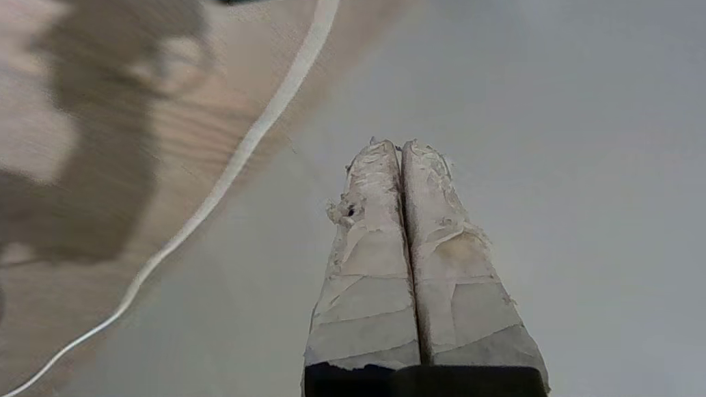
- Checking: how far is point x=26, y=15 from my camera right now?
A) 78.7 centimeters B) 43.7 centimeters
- B) 43.7 centimeters
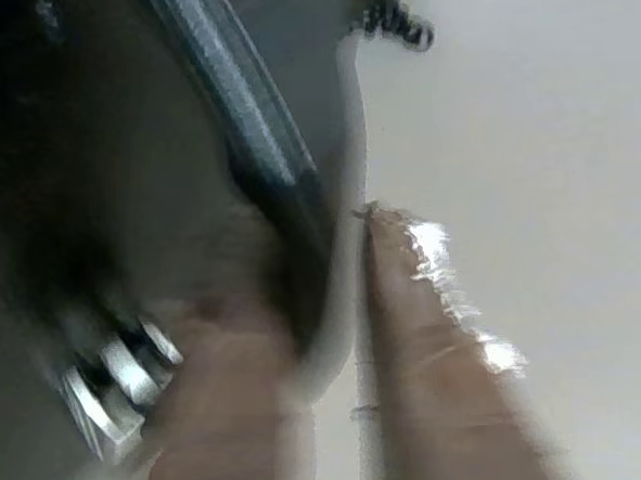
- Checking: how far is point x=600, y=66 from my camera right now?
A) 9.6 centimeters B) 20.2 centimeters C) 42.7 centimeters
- C) 42.7 centimeters
